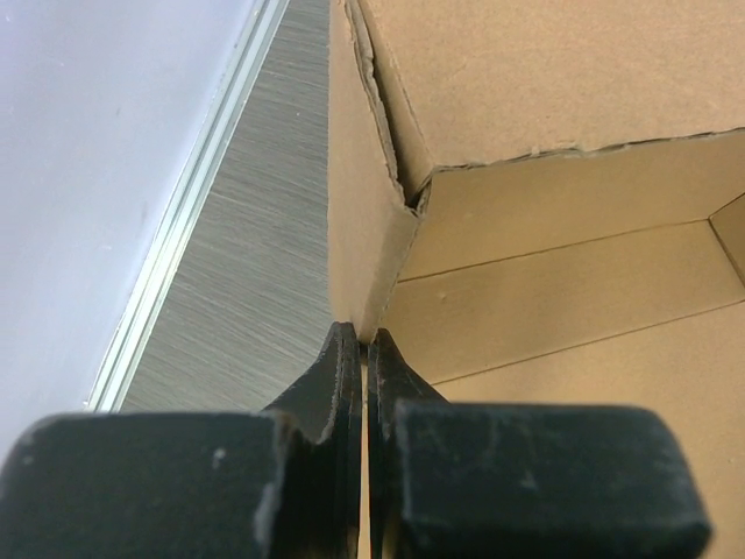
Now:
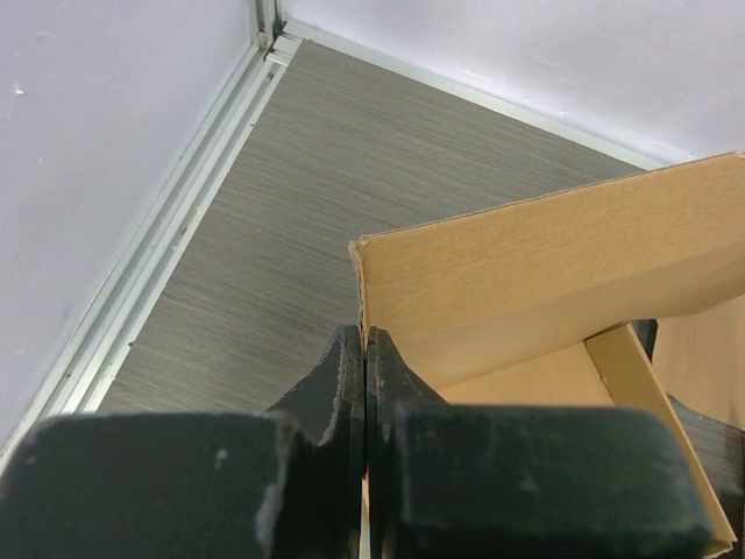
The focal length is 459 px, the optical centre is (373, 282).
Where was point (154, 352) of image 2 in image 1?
[207, 245]
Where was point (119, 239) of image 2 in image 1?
[182, 139]
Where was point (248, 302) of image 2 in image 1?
[288, 192]
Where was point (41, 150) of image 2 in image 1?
[59, 54]
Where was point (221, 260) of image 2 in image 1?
[262, 150]
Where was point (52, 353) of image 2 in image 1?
[141, 248]
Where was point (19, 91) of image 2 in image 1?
out of view
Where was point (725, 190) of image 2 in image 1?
out of view
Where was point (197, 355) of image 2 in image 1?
[243, 248]
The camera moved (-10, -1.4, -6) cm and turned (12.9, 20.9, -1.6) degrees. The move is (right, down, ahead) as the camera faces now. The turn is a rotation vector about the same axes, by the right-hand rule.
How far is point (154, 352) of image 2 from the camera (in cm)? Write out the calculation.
Same point in image 1: (207, 245)
Lens distortion: small
With the camera's turn undone = (207, 245) rotated by (-12.9, -20.9, 1.6) degrees = (-26, 345)
Shift in x = -26 - 154 = -180 px
Pixels from centre = -26 - 373 = -399 px
Depth = (focal length · move right - pixels from centre · move ahead) / shift = (459 · (-10) - (-399) · (-6)) / (-180) = (-4590 - 2394) / (-180) = -6984 / (-180) = 38.8 cm
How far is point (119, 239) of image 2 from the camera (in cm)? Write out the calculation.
Same point in image 1: (182, 139)
Lens distortion: small
With the camera's turn undone = (182, 139) rotated by (-12.9, -20.9, 1.6) degrees = (-40, 217)
Shift in x = -40 - 119 = -159 px
Pixels from centre = -40 - 373 = -413 px
Depth = (focal length · move right - pixels from centre · move ahead) / shift = (459 · (-10) - (-413) · (-6)) / (-159) = (-4590 - 2478) / (-159) = -7068 / (-159) = 44.5 cm
